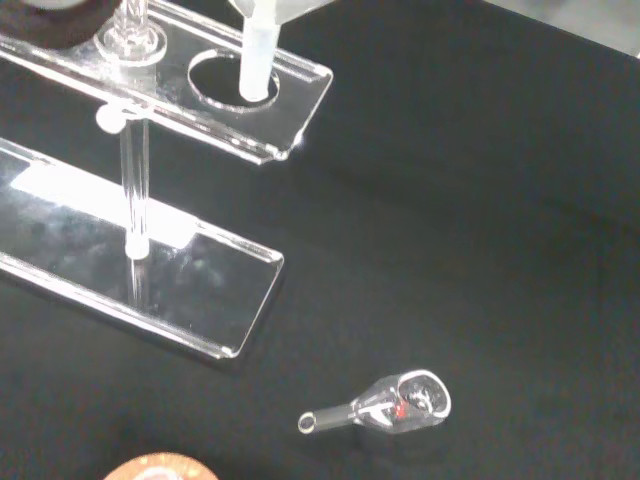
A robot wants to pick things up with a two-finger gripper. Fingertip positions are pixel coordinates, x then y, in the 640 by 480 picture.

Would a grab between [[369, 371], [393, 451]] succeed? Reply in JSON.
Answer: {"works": true}

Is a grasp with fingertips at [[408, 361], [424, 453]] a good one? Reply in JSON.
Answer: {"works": true}

